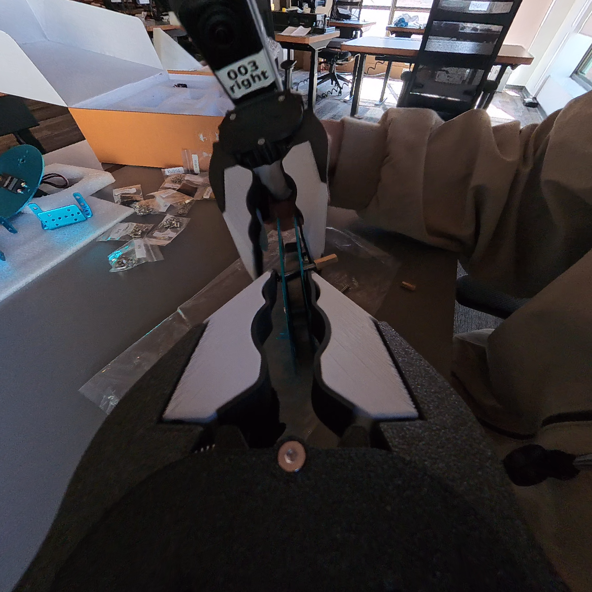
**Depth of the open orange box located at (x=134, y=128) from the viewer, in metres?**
~0.410 m

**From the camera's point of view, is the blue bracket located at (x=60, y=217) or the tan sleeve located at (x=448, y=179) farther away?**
the blue bracket

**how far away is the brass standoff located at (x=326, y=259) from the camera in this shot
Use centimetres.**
~16.1 cm

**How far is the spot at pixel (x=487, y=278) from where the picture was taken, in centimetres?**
~31.5 cm

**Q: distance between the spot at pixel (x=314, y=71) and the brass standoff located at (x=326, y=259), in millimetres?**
~2818 mm

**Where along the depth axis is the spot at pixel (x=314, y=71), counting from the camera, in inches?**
~86.2 in

